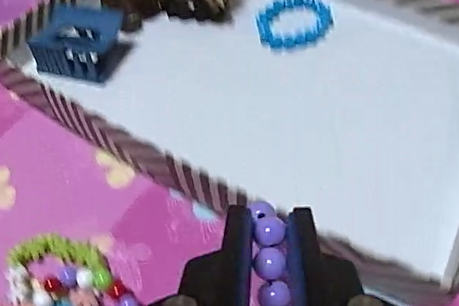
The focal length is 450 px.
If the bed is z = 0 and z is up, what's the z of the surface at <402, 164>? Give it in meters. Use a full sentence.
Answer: Relative to the bed, the height of the surface at <402, 164> is 0.00 metres.
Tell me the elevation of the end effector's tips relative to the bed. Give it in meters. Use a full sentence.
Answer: To bring its tips level with the bed, the hand must descend 0.09 metres.
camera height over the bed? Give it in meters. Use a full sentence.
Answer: The lens's height over the bed is 0.21 metres.
